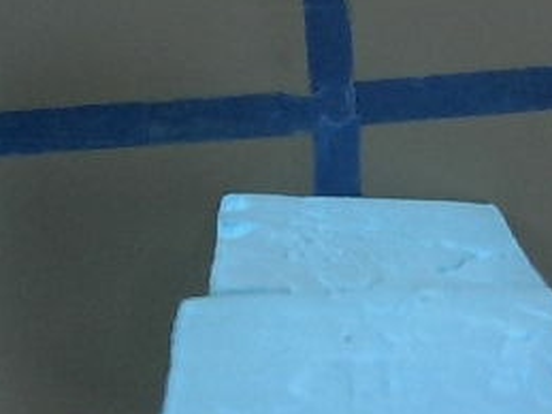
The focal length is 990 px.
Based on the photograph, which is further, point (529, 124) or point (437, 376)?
point (529, 124)

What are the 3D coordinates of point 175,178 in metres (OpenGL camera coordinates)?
(-0.022, 0.006, -0.218)

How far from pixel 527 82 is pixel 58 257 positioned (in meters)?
0.110

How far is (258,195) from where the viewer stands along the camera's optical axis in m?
0.218

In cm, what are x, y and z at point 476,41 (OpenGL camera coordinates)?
(4.3, 3.5, -20.8)

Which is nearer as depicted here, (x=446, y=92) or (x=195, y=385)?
(x=195, y=385)

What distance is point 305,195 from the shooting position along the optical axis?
21.8 centimetres

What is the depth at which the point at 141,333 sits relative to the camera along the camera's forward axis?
22.9cm

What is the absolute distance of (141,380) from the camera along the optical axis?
0.232 metres

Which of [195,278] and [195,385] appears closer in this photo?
[195,385]

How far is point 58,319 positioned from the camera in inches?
8.98

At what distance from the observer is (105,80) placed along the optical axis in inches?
8.35

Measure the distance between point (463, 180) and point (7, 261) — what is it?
103 millimetres

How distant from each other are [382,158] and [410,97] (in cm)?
1.5

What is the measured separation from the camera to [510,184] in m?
0.217

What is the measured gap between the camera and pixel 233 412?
0.130m

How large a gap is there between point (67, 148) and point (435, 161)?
80mm

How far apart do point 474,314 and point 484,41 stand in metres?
0.074

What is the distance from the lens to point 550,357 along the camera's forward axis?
0.470 feet

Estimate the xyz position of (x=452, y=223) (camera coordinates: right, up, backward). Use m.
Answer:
(0.036, -0.003, -0.204)

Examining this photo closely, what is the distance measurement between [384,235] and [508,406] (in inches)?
2.71
